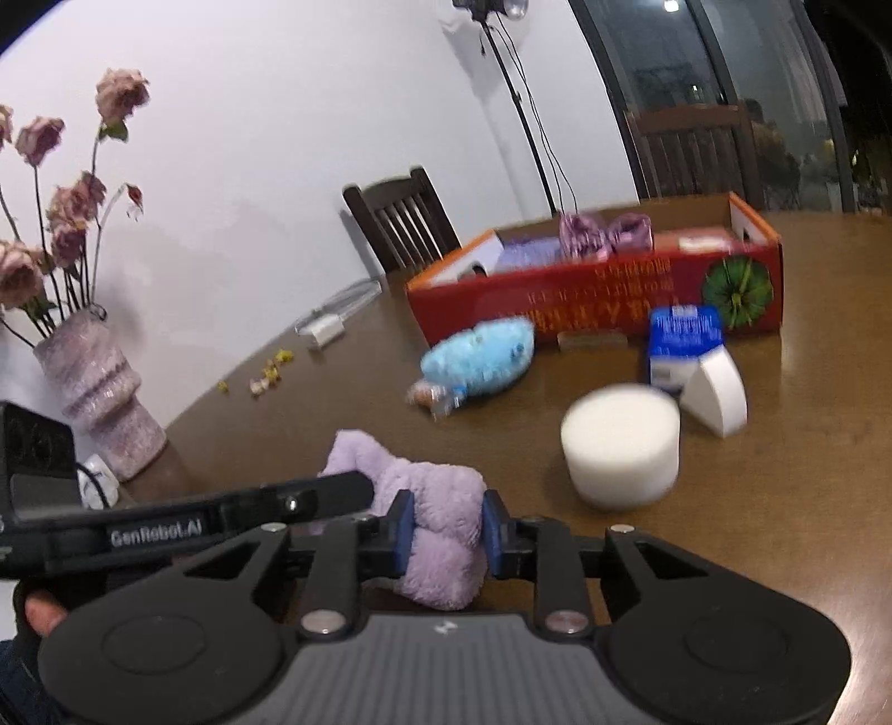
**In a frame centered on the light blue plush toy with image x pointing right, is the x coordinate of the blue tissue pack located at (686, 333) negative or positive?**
positive

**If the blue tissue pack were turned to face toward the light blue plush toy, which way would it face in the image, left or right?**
left

